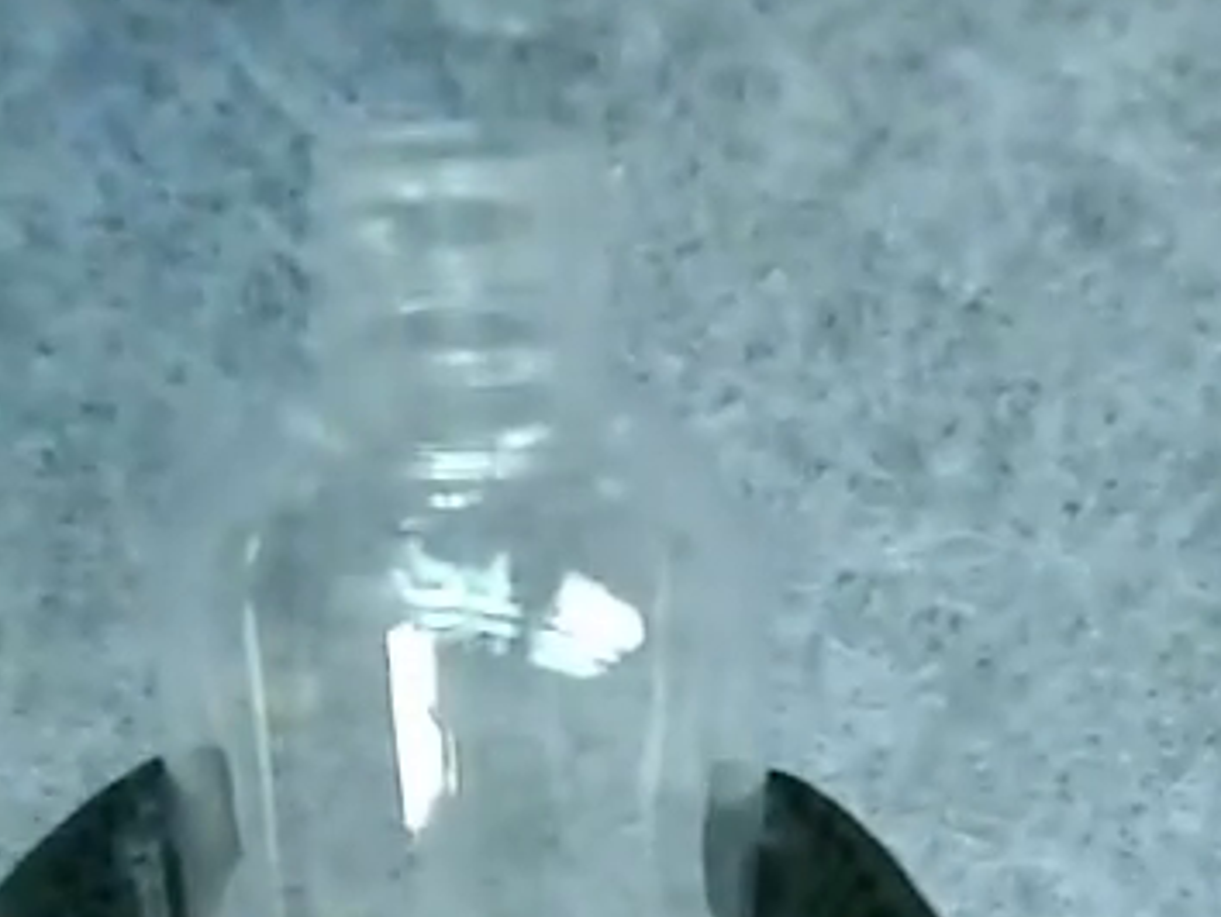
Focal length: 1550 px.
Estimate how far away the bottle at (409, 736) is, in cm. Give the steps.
Real size ~ 5.5 cm
Edges: (177, 736), (753, 736)
Size in pixels = 753 - 177 = 576 px
Distance from the camera = focal length * real size / size in pixels = 1550 * 5.5 / 576 = 14.8 cm
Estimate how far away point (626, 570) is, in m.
0.14
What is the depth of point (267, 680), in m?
0.14
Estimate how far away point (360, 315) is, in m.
0.13
